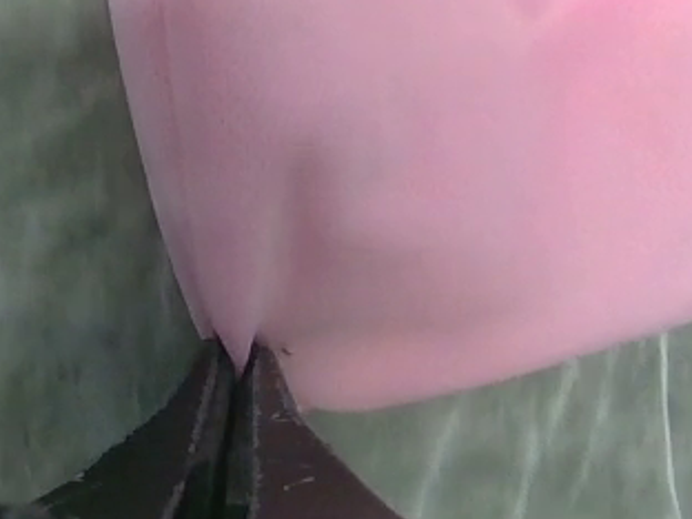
Query: Measured from the camera, is the spot at (389, 285) farther than the spot at (21, 180)?
Options: Yes | No
Result: Yes
Query: Looking at this photo, is the spot at (80, 123) or the spot at (480, 187) farther from where the picture was taken?
Options: the spot at (480, 187) | the spot at (80, 123)
Result: the spot at (480, 187)
Query: What is the true 3D distance from the spot at (21, 180) to the spot at (395, 78)?
Options: 3 centimeters | 7 centimeters
Result: 7 centimeters
